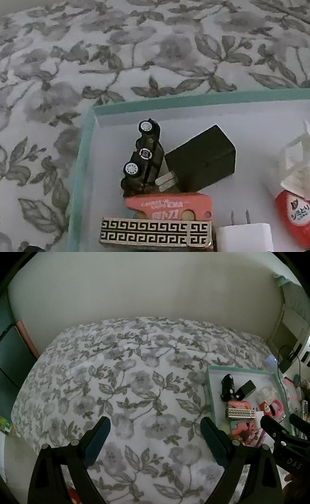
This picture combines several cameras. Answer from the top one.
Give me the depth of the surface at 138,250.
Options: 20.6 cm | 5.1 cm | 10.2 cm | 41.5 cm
20.6 cm
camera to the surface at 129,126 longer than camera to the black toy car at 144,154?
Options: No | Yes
Yes
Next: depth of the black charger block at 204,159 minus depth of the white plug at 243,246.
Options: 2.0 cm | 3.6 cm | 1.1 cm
3.6 cm
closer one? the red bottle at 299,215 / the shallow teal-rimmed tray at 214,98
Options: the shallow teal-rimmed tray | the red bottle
the red bottle
